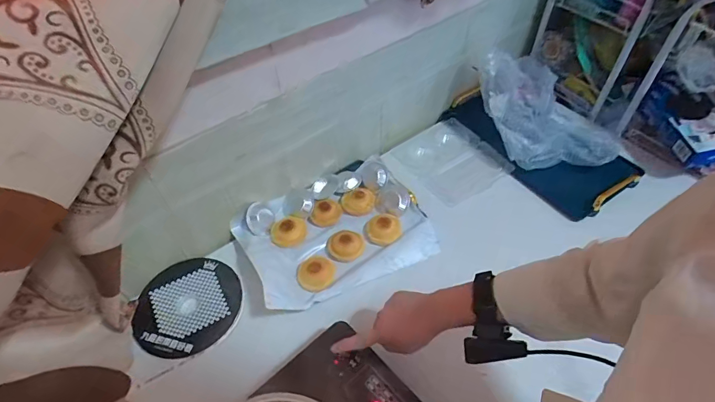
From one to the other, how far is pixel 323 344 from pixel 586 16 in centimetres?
86.9

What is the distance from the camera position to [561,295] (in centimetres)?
43.7

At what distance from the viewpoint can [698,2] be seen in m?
0.707

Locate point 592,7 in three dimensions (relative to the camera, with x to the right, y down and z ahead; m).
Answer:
(0.492, -0.405, 0.851)

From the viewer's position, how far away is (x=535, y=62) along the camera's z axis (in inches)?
37.54

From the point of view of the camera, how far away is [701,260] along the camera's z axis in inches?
8.79

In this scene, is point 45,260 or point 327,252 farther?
point 327,252

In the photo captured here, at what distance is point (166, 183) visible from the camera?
65.0 cm

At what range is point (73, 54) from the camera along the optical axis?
391 millimetres

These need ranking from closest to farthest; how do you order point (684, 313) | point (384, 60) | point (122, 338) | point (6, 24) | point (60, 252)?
point (684, 313), point (6, 24), point (60, 252), point (122, 338), point (384, 60)

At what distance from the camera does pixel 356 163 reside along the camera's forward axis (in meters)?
0.889

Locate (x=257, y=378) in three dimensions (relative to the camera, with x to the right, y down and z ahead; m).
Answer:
(-0.156, 0.276, 0.634)

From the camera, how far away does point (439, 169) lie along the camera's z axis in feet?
2.851

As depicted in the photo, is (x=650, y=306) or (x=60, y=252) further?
(x=60, y=252)

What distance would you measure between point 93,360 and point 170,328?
0.124m

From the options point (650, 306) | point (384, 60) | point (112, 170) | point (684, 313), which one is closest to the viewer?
point (684, 313)

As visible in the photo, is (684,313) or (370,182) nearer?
(684,313)

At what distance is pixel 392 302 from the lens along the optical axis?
56.8 cm

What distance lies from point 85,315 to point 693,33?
1.159 meters

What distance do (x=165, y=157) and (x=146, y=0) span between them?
25.5 centimetres

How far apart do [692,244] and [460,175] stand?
62.1 cm

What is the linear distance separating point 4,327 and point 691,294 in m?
0.802

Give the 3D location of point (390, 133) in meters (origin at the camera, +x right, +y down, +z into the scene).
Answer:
(0.075, -0.155, 0.929)
